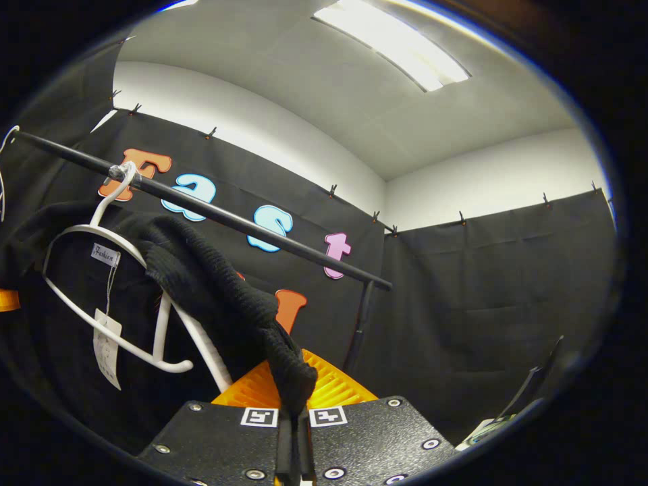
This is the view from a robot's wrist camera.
(1) distance camera pixel (369, 98)
In m, please. A rough figure will do. Leave out the unit.
Solution: 1.9
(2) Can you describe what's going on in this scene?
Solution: A gripper with orange fingers is holding part of a dark knitted garment that hangs with a white hanger from a black rail. Black sheets are clipped up around the walls, with colorful cut-out letters on one of them. A bright ceiling light shines overhead.
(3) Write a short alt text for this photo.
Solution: A robotic gripper holds a black garment near a white hanger on a dark rail, with colorful letters behind.
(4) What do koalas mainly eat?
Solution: Koalas mainly eat eucalyptus leaves.
(5) Which of the two, the rail at (234, 226) or pixel (401, 104), is further from the camera?
Solution: pixel (401, 104)
(6) Looking at this photo, is pixel (300, 212) or pixel (325, 115) farther from where the picture was taken?
Solution: pixel (325, 115)
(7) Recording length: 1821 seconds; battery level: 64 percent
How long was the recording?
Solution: 1821 seconds
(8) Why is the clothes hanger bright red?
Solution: It isn't red; the hanger is white.
(9) Compute the depth of pixel (411, 368) in camera coordinates. In m, please. A rough figure will do. Leave out the unit.
Solution: 0.9
